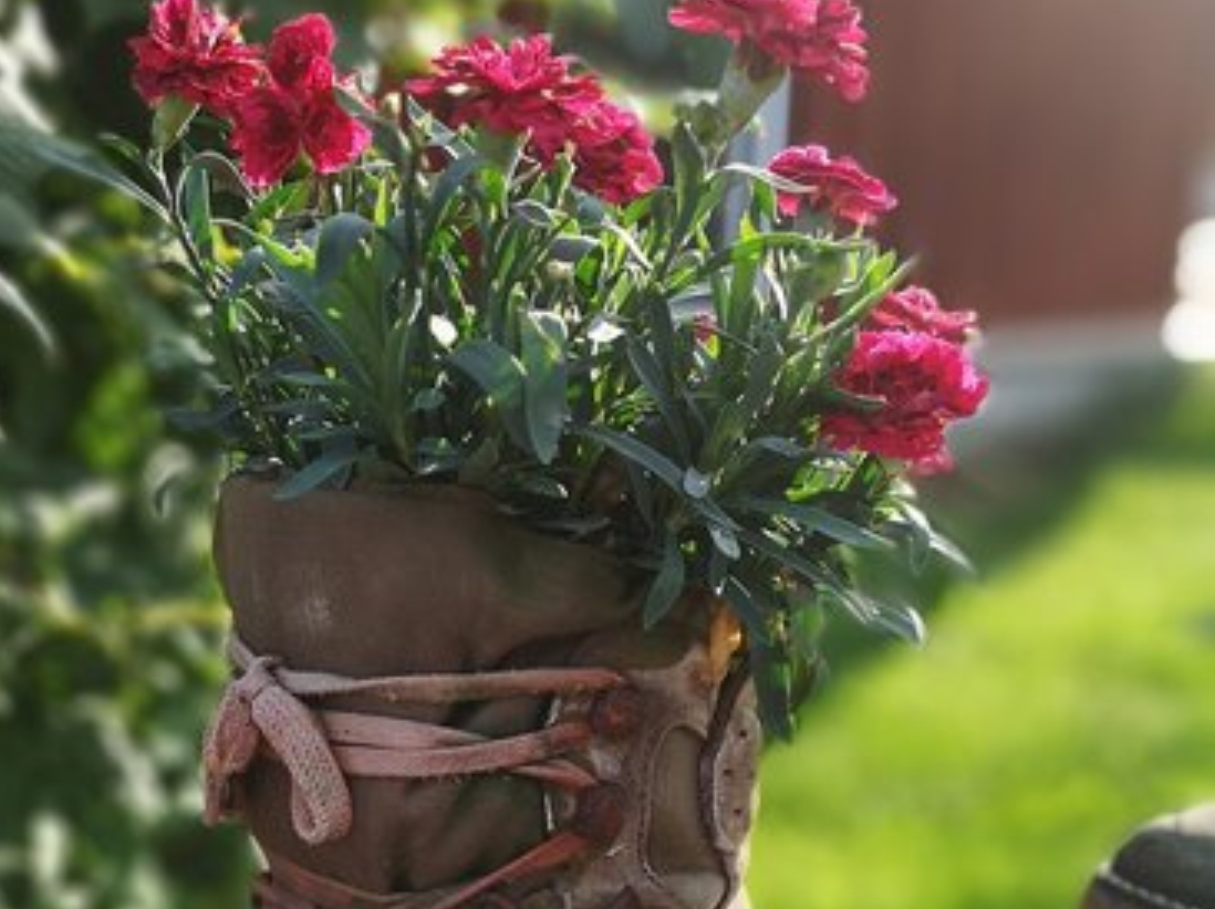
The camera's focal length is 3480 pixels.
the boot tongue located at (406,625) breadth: 104 mm
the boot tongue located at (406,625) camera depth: 966 mm
